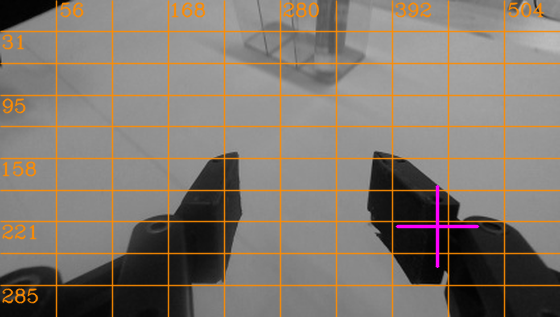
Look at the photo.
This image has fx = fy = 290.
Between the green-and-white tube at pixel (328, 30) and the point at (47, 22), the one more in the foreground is the green-and-white tube at pixel (328, 30).
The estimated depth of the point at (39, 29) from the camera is 404 millimeters.
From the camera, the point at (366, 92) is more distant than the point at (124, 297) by 205 millimeters.
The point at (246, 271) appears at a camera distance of 173 millimeters.
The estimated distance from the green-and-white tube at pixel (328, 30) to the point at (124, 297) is 233 millimeters.
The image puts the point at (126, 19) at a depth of 397 millimeters.
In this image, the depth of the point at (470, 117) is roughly 223 millimeters.
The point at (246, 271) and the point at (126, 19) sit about 396 millimeters from each other.
